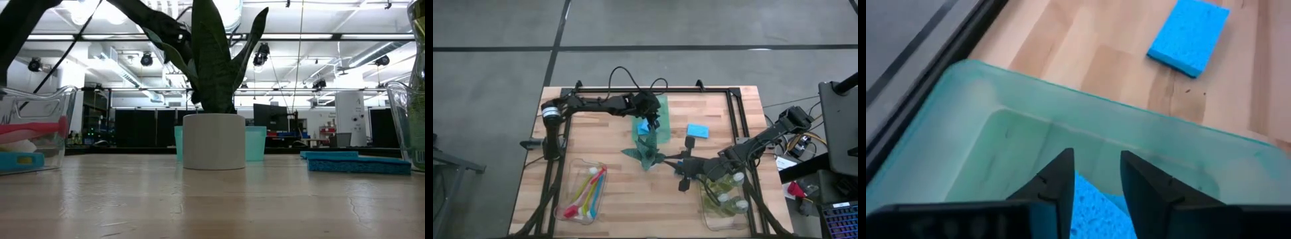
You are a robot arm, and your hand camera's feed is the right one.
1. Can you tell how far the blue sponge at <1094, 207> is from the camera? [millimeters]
179
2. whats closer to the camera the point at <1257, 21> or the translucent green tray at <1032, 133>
translucent green tray at <1032, 133>
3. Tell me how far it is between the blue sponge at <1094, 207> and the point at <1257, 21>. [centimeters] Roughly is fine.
30
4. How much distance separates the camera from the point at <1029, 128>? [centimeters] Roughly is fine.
21
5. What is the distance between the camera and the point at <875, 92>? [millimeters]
223
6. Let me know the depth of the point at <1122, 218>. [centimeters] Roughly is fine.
18
